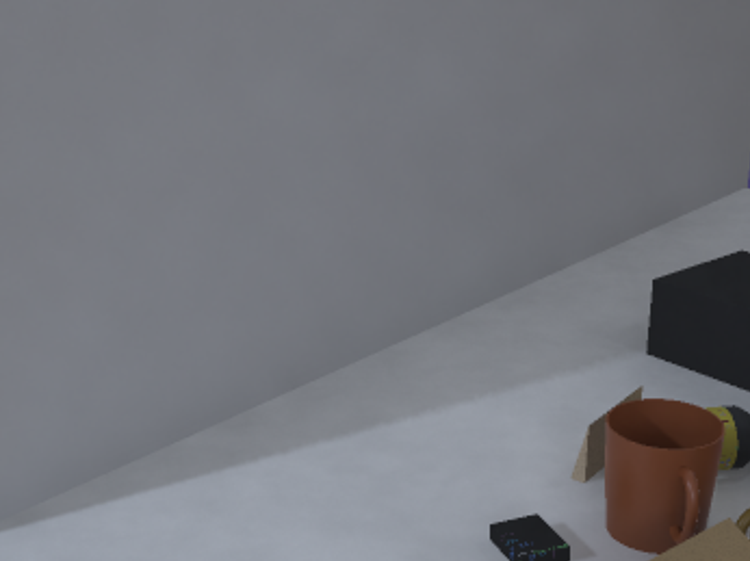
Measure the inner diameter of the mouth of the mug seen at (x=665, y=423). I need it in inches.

4

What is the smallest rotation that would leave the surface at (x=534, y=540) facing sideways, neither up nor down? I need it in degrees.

90

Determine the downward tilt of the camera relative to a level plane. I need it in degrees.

19

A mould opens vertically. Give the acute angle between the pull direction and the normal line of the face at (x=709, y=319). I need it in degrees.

90

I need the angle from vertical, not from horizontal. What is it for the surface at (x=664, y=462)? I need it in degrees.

2

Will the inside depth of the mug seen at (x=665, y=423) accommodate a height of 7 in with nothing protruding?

no

